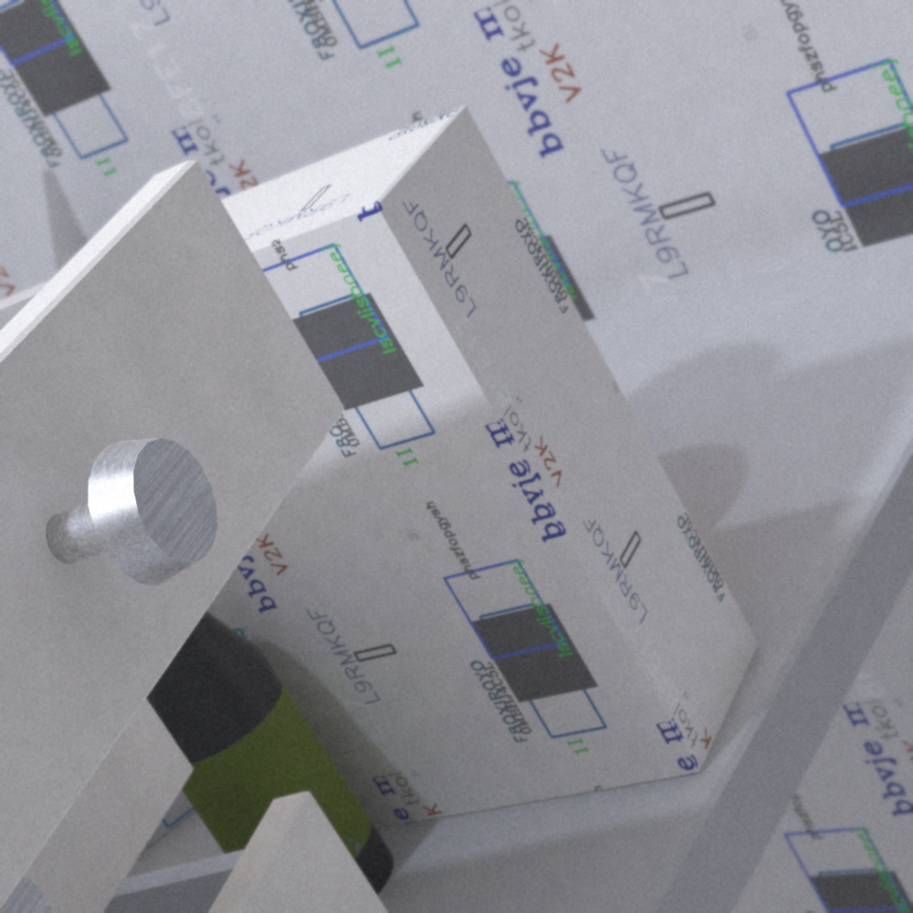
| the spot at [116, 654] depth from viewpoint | 16.9 inches. |
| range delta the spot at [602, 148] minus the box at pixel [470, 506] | 16.1 inches. |
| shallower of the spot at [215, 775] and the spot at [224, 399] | The spot at [224, 399]. |
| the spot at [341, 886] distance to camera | 23.4 inches. |
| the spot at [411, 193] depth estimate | 24.0 inches. |
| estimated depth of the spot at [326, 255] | 24.0 inches. |
